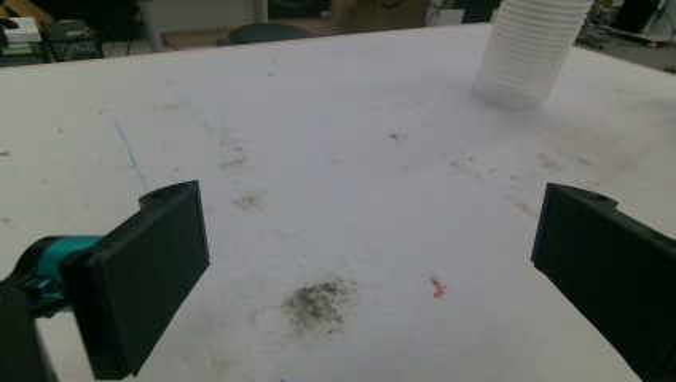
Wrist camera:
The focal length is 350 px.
I want to know how far the spot at pixel (142, 328) is from the camera. Report lengths in cm. Round it. Leave out the unit.
Answer:
7
Length of the straight line joining the spot at pixel (142, 255) and the spot at pixel (96, 222), in cm? Round it. Leave out the unit.
Answer:
13
Point to the small orange fleck. If something is missing from the image, reply unknown.
Answer:
(437, 287)
